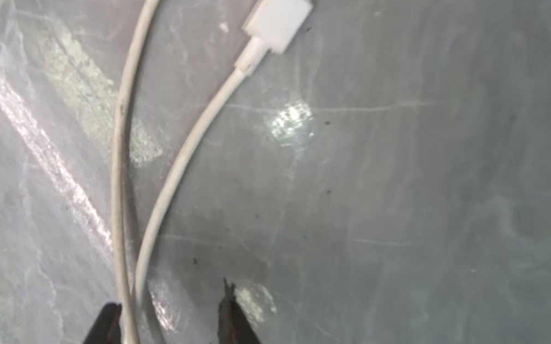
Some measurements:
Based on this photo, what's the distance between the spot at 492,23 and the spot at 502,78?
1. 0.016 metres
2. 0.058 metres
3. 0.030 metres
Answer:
1
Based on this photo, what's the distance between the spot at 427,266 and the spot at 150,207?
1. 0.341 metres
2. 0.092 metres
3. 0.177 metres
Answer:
2
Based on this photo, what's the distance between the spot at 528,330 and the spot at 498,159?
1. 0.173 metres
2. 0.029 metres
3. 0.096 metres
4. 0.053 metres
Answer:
4
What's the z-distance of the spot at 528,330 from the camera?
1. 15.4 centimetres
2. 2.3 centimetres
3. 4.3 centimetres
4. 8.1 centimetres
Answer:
1
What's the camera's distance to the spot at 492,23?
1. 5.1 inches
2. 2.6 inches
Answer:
1
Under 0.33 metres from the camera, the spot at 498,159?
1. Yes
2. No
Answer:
1
